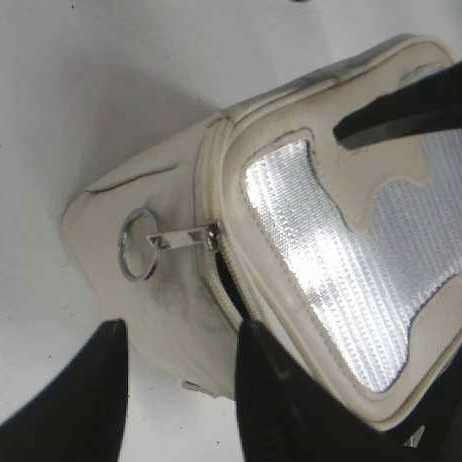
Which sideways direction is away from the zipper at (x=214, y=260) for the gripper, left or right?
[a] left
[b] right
[a] left
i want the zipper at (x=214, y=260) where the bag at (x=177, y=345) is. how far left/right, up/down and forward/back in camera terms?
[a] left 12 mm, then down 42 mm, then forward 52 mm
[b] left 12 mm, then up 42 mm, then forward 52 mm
[a] left 12 mm, then down 42 mm, then forward 52 mm
